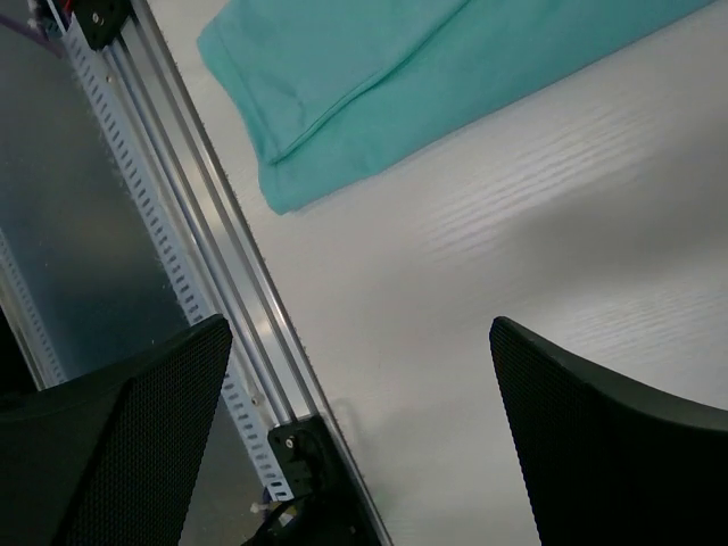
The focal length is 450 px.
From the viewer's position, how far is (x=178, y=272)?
45.3cm

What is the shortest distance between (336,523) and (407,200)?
10.80 inches

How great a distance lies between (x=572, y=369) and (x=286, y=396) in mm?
349

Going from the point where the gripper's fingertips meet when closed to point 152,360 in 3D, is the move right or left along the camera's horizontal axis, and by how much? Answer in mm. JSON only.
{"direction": "left", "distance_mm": 46}

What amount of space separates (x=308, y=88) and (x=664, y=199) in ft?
0.765

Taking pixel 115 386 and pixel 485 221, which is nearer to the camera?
pixel 115 386

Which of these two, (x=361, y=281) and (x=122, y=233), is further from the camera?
(x=122, y=233)

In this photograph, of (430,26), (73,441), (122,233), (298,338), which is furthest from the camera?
(122,233)

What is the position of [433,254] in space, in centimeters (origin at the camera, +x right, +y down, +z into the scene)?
(4.6, -1.2, 30.2)

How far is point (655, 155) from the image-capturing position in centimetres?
22.4

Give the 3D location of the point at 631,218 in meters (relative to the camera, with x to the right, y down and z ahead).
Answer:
(0.142, -0.029, 0.236)

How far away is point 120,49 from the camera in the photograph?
43.2cm

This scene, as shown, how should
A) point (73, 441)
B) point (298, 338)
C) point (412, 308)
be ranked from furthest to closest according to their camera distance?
point (298, 338) > point (412, 308) > point (73, 441)

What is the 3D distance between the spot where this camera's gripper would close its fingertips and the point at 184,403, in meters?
0.059

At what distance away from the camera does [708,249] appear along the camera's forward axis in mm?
221

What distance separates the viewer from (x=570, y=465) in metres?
0.092

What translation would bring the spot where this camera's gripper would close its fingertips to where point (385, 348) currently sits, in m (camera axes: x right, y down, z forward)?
(0.018, 0.040, 0.191)

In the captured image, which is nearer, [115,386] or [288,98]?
[115,386]

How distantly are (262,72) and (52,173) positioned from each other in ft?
1.231

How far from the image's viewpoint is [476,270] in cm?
28.8

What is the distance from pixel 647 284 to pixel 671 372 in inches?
1.98

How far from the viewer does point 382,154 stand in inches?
11.77

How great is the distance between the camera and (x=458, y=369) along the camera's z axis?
31.0 cm

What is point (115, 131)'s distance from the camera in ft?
1.506

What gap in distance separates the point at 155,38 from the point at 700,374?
48.7cm

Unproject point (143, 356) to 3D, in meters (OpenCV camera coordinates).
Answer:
(-0.053, 0.020, 0.105)

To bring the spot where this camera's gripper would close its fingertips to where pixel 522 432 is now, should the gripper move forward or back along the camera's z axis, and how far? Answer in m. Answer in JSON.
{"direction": "back", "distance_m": 0.029}
